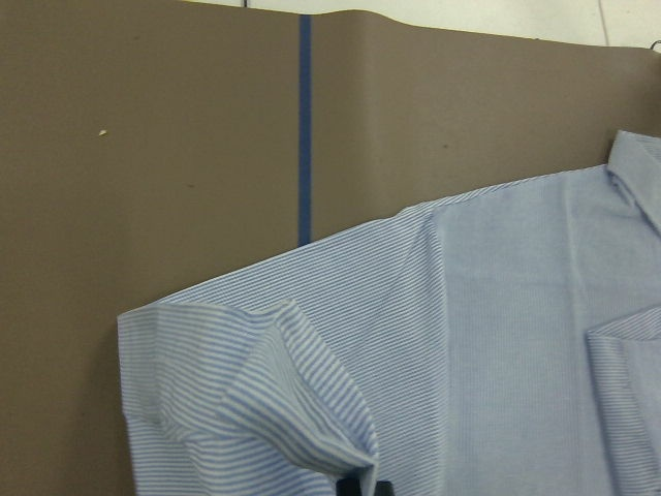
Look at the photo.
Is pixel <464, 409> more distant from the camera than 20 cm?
Yes
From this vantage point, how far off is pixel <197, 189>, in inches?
14.4 in
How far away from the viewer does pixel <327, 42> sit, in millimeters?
415 mm
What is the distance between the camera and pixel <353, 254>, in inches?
14.4 in
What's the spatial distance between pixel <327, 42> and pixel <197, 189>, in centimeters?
17.3 cm
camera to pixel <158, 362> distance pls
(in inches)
9.0 in
